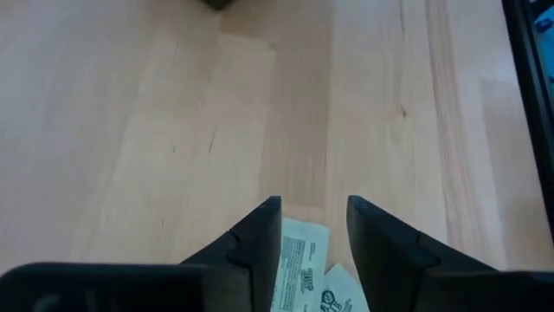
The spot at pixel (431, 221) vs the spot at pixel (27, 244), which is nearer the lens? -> The spot at pixel (27, 244)
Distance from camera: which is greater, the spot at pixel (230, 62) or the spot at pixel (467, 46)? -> The spot at pixel (467, 46)
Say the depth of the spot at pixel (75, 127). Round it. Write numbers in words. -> Seven inches
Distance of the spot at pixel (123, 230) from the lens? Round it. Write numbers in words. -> Seven inches
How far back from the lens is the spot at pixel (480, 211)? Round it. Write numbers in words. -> Eight inches
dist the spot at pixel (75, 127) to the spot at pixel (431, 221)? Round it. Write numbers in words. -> Ten inches
